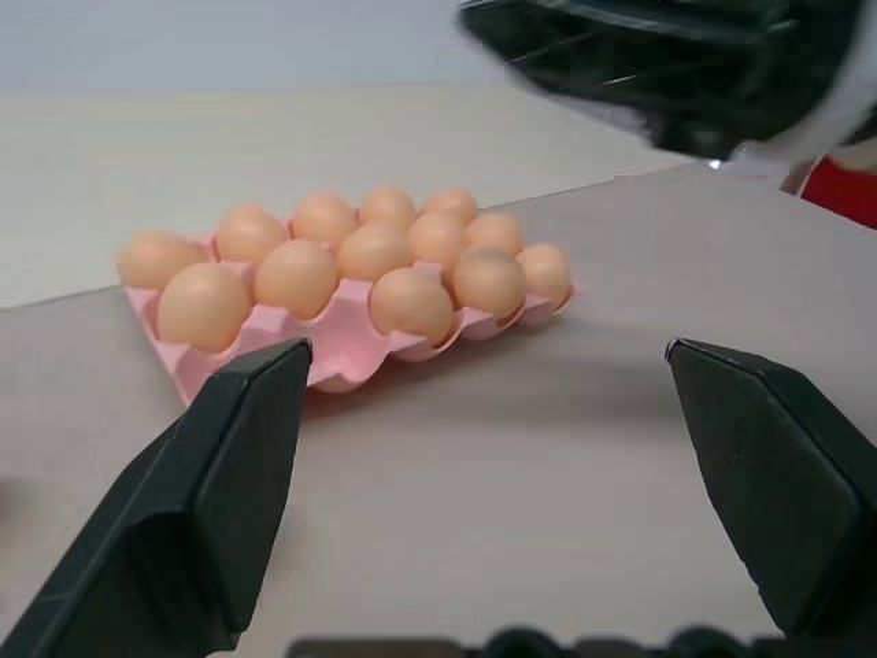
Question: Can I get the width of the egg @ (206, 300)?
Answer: Around 3.7 centimeters

